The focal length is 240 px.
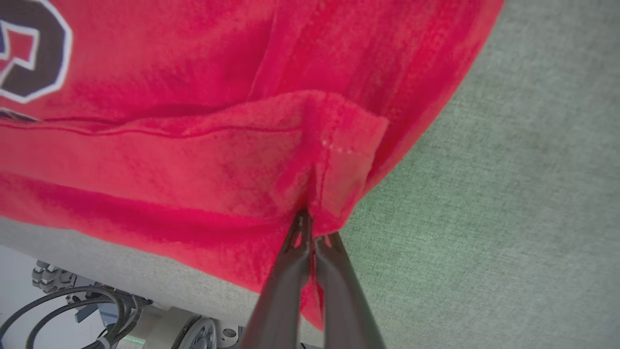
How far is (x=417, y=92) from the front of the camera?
7.4 cm

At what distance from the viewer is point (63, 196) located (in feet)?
0.387

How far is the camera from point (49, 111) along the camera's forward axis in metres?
0.098

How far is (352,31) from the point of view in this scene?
70 mm

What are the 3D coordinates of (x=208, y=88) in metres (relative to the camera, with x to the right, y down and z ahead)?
(-0.036, -0.030, 0.084)

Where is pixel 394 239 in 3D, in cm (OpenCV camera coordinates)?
(3.7, 2.9, 10.2)

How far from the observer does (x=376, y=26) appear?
0.069 m

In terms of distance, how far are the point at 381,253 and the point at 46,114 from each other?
162 mm

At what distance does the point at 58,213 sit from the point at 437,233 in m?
0.184

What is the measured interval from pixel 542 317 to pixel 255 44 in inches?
6.82

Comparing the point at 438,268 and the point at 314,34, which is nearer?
the point at 314,34

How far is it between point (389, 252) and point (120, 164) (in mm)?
124

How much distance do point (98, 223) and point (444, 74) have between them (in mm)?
163

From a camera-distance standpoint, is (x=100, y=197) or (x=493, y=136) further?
(x=100, y=197)

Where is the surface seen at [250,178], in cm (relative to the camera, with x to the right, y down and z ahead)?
(-2.2, 0.2, 9.2)

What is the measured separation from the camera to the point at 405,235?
10.1 cm

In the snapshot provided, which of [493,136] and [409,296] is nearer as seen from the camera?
[493,136]

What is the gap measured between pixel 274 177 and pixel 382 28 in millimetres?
60

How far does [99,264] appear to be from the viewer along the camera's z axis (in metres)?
0.147

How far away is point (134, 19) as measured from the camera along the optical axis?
3.05 inches

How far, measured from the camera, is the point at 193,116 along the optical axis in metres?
0.086
